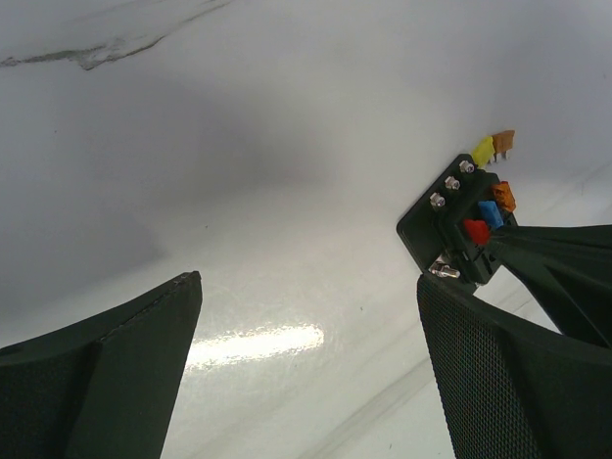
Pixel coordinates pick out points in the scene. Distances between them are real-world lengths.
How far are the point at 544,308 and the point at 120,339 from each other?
7.89 inches

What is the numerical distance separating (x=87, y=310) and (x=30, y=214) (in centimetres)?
4.2

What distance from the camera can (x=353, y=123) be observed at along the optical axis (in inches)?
7.69

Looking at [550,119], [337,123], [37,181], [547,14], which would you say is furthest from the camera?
[550,119]

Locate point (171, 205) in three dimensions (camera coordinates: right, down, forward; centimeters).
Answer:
(-5.6, -1.0, 15.9)

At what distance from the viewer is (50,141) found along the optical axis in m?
0.136

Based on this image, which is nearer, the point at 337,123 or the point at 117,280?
the point at 117,280

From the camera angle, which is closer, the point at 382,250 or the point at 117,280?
the point at 117,280

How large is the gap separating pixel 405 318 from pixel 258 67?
0.550 feet

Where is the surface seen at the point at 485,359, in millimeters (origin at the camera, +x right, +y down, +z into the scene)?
(44, 32, 93)

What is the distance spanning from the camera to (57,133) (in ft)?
0.447

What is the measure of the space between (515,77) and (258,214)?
199 millimetres

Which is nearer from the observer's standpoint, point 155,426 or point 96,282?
point 155,426

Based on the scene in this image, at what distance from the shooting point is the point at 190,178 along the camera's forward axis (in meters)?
0.161

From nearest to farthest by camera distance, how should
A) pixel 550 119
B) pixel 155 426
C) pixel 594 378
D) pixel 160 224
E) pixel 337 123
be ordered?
pixel 594 378 → pixel 155 426 → pixel 160 224 → pixel 337 123 → pixel 550 119

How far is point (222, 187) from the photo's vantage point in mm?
168

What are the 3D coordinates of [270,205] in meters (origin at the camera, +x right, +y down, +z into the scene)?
(-0.017, -0.012, 0.181)

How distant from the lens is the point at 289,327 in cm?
19.8

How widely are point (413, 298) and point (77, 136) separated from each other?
19.7cm

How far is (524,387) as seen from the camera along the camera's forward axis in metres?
0.078

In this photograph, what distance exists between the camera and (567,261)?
0.550ft

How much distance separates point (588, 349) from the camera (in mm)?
73

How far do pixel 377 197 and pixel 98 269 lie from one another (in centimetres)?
13.9
